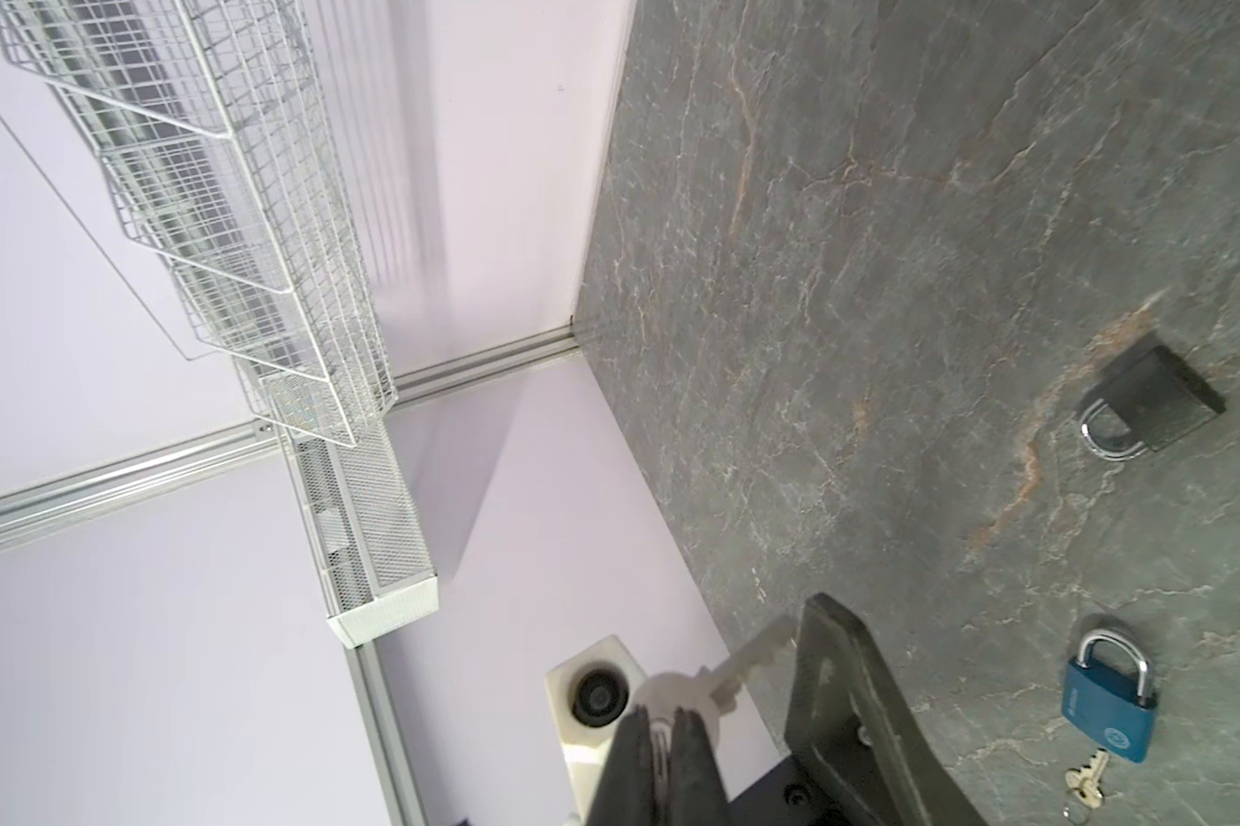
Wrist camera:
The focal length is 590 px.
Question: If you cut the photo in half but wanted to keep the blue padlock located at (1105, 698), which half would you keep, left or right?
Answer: right

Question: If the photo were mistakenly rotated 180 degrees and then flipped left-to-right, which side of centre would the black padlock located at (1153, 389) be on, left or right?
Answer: right

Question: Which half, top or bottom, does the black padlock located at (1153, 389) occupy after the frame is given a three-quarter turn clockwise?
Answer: top

